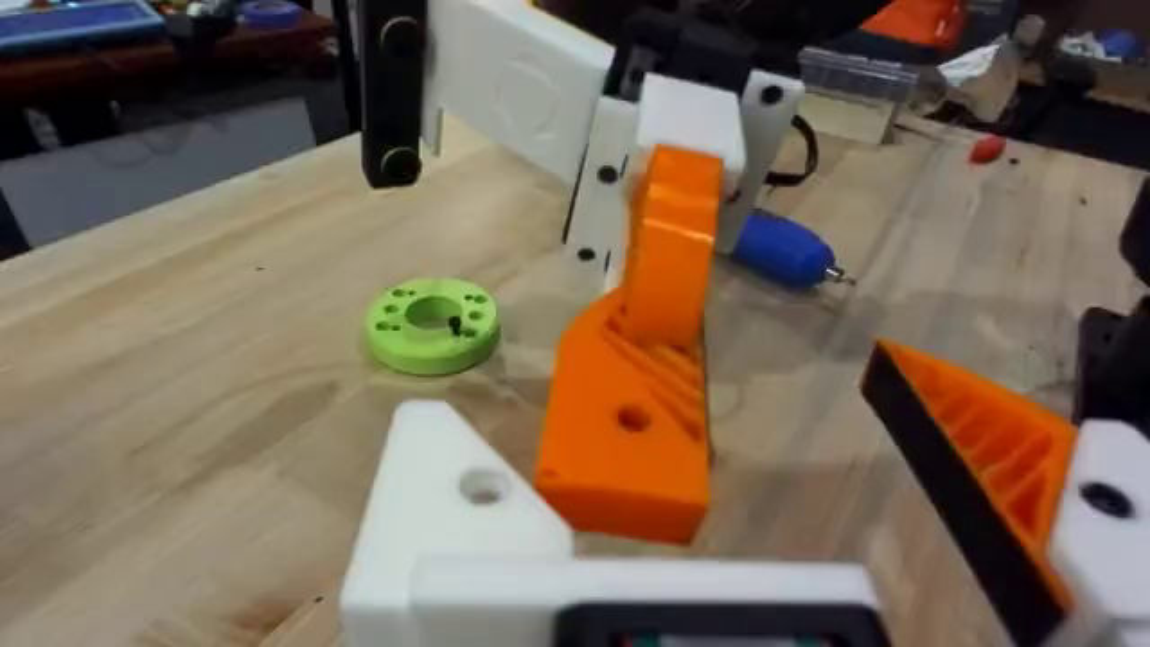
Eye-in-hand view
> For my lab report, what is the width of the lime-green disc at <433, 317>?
Measured across, the lime-green disc at <433, 317> comes to 0.086m.
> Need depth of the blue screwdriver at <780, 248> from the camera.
The depth at the blue screwdriver at <780, 248> is 0.509m.
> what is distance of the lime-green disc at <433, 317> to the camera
The camera sees the lime-green disc at <433, 317> at a depth of 0.465m.
